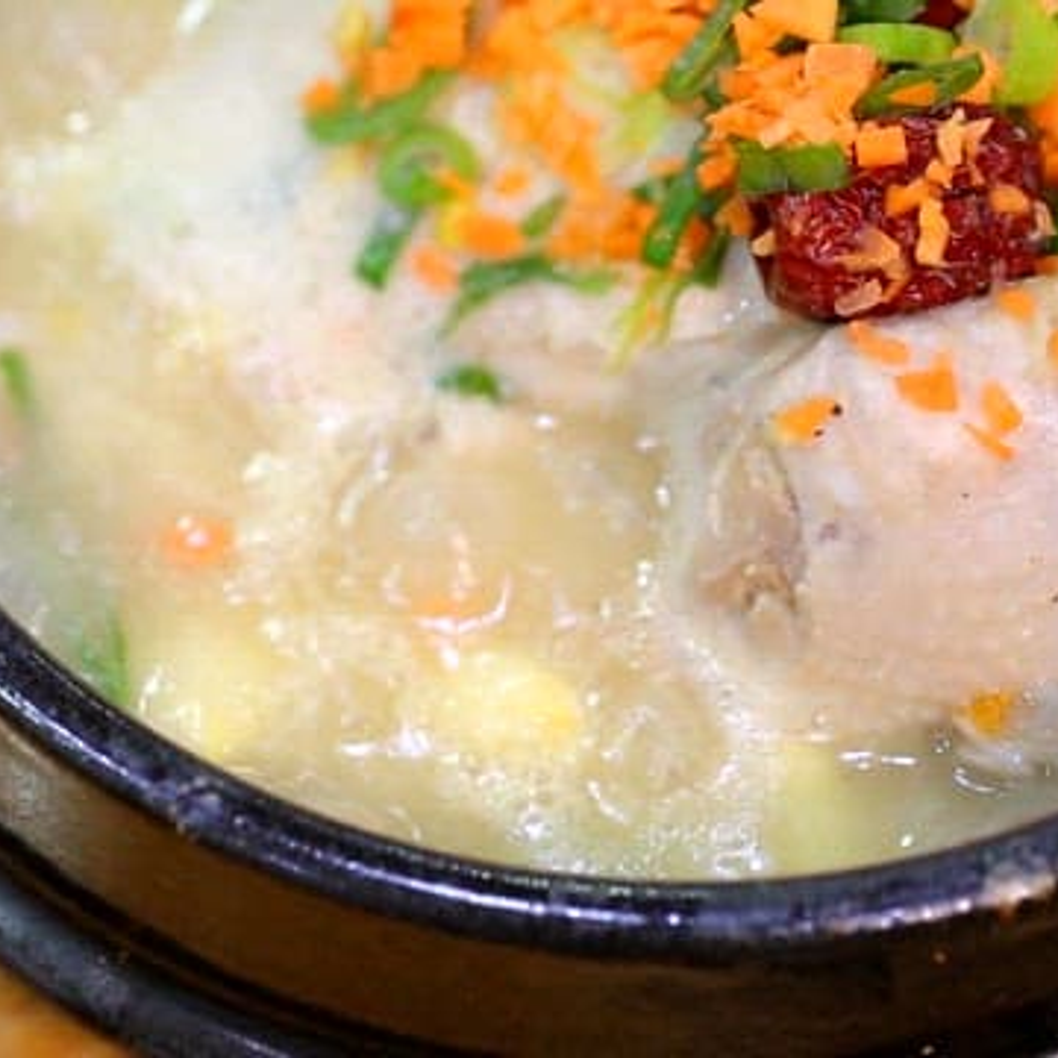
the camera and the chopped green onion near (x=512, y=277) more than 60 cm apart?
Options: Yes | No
No
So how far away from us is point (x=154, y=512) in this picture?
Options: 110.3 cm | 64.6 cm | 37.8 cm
37.8 cm
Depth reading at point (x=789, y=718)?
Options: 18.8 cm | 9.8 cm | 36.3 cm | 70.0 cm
36.3 cm
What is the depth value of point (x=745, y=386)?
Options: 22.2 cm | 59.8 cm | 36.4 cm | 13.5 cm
36.4 cm
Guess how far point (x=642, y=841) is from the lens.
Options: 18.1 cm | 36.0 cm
36.0 cm
